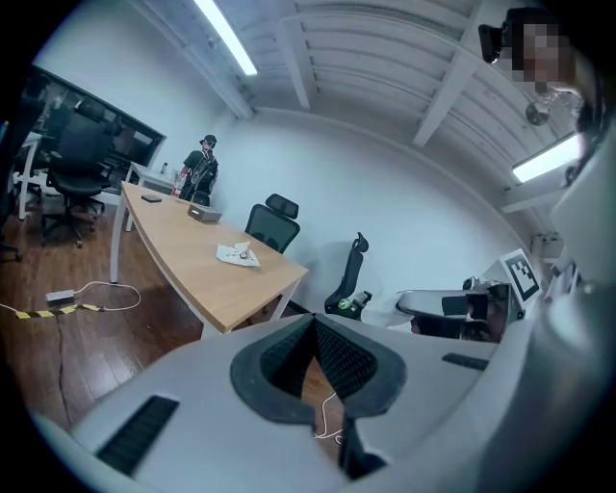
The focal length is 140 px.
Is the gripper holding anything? No, the gripper doesn't appear to be holding anything.
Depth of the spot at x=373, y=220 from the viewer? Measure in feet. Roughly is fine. 5 ft
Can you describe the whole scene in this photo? This is a wide fisheye view of a room with white walls, a wooden floor and long ceiling lights. A light wooden desk with a few items on it stands near several dark office chairs, and a person in dark clothes and a cap stands by the far wall. Part of a grey and black device fills the bottom of the view.
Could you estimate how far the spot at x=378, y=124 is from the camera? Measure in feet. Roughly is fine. 5 ft
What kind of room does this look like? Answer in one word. Office
